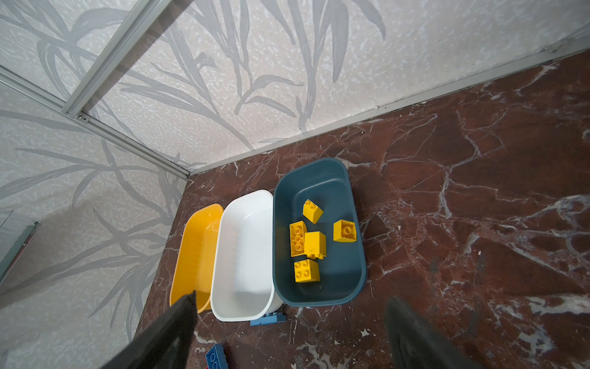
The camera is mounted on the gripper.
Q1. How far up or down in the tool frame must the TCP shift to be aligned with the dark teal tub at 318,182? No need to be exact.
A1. Move the gripper 12cm down.

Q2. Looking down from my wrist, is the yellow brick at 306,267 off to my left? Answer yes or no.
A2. No

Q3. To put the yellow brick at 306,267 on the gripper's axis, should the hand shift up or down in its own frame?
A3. Move the gripper down.

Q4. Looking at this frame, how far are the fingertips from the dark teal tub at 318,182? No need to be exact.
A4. The gap is 38cm.

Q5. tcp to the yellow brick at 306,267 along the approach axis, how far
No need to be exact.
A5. The yellow brick at 306,267 is 21cm ahead.

